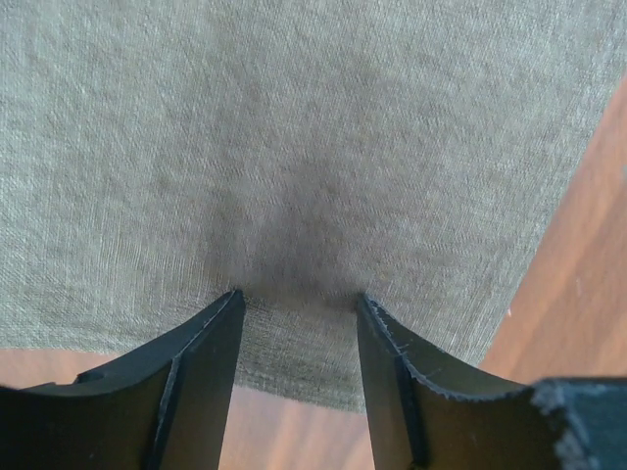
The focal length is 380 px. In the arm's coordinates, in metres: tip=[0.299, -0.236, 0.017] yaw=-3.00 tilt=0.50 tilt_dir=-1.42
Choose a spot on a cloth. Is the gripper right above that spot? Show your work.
Cloth: at (304, 154)
Going straight down, the gripper lands at: (299, 295)
Error right in the picture ≈ 0.002 m
Error up in the picture ≈ 0.055 m
Picture right, in the arm's axes = (cos(yaw), sin(yaw)) = (cos(-3.00), sin(-3.00)) = (-0.990, -0.141)
Picture up, in the arm's axes = (-sin(yaw), cos(yaw)) = (0.141, -0.990)
Move = error right * picture right + error up * picture up = 0.002 * (-0.990, -0.141) + 0.055 * (0.141, -0.990) = (0.006, -0.055) m
New position = tip + move = (0.299, -0.236) + (0.006, -0.055) = (0.305, -0.291) m
Distance to move = sqrt(0.006^2 + (-0.055)^2) = 0.055 m
Lined up (within 0.02 m)? 0.055 >= 0.02, so no
